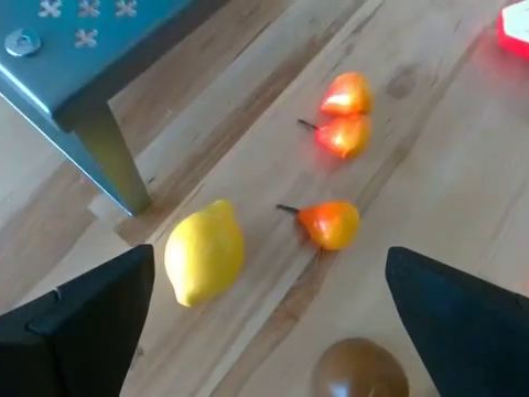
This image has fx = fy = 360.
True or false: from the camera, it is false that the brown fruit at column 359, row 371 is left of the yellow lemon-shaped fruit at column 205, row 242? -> True
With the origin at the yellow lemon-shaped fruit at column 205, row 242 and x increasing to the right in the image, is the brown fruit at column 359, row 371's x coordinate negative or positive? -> Positive
